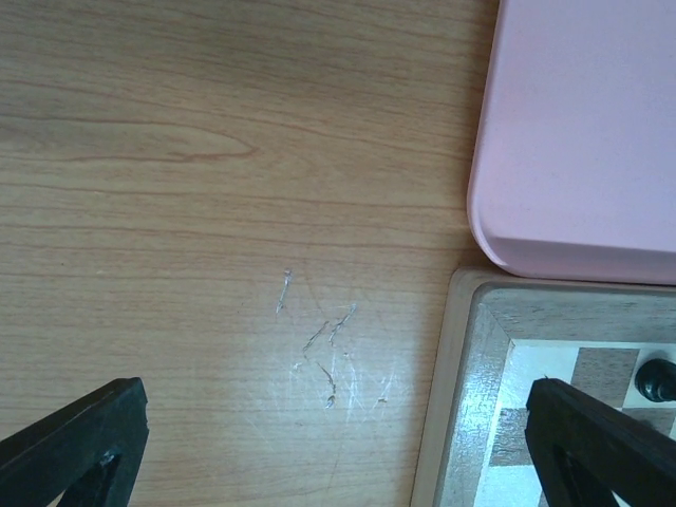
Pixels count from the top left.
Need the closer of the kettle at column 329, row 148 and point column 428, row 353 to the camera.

I can't find the kettle in this picture.

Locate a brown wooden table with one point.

column 160, row 158

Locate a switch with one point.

There isn't a switch in this view.

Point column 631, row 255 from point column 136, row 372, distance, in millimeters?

230 mm

